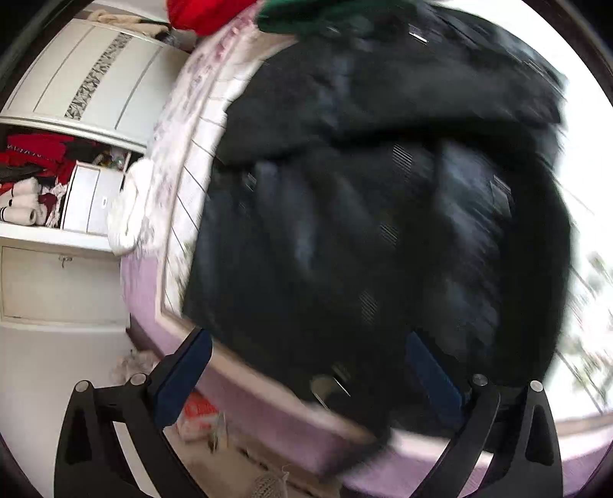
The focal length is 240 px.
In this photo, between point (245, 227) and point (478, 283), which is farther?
point (245, 227)

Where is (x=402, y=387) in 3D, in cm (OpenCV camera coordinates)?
(8.1, 10.6, 16.9)

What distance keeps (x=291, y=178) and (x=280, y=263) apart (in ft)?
0.30

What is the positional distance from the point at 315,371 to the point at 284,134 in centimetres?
26.1

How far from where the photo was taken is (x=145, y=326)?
57.7 cm

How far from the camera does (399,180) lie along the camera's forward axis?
177 millimetres

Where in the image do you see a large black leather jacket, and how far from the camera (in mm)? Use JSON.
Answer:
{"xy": [364, 199], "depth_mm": 196}

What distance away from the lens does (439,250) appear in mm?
157

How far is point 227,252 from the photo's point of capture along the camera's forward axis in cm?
29.9

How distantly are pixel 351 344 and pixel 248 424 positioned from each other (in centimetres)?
22.2

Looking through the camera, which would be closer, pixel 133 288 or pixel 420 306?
pixel 420 306

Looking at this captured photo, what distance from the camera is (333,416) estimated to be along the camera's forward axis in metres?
0.21

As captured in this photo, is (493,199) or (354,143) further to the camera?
(354,143)

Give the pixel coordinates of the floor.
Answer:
[237,467]

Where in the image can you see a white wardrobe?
(77, 95)

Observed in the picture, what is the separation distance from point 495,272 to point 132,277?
3.085 feet

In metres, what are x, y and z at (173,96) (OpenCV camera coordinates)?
(-0.577, -0.712, 0.700)

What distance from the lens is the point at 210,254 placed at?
32.2cm

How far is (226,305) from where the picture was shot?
0.977 ft

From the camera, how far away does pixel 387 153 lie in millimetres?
184
